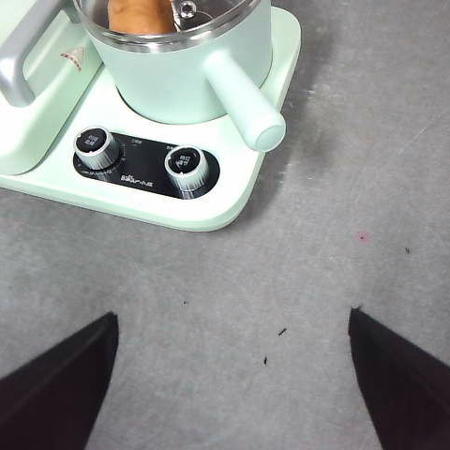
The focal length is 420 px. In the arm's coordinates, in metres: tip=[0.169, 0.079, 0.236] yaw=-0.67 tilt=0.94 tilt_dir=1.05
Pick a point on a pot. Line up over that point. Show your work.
Pot: at (182, 70)
Where the gripper would land: (290, 420)
Offset right in the picture ≈ -0.056 m
Offset up in the picture ≈ 0.226 m
Picture right, in the arm's axes = (cos(yaw), sin(yaw)) = (cos(-0.67), sin(-0.67)) = (0.784, -0.621)
Picture up, in the arm's axes = (-sin(yaw), cos(yaw)) = (0.621, 0.784)
Move = offset right × picture right + offset up × picture up = -0.056 × (0.784, -0.621) + 0.226 × (0.621, 0.784) = (0.096, 0.212) m
Goal = tip + move = (0.169, 0.079) + (0.096, 0.212) = (0.265, 0.291) m
Length of the move = √(0.096² + 0.212²) = 0.233 m
Lined up already (within 0.02 m)? 0.233 ≥ 0.02, so no
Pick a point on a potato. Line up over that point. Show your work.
Potato: at (140, 14)
Where the gripper would land: (290, 420)
Offset right in the picture ≈ -0.087 m
Offset up in the picture ≈ 0.274 m
Picture right, in the arm's axes = (cos(yaw), sin(yaw)) = (cos(-0.67), sin(-0.67)) = (0.784, -0.621)
Picture up, in the arm's axes = (-sin(yaw), cos(yaw)) = (0.621, 0.784)
Move = offset right × picture right + offset up × picture up = -0.087 × (0.784, -0.621) + 0.274 × (0.621, 0.784) = (0.102, 0.269) m
Goal = tip + move = (0.169, 0.079) + (0.102, 0.269) = (0.271, 0.348) m
Length of the move = √(0.102² + 0.269²) = 0.288 m
Lined up already (within 0.02 m)? 0.288 ≥ 0.02, so no
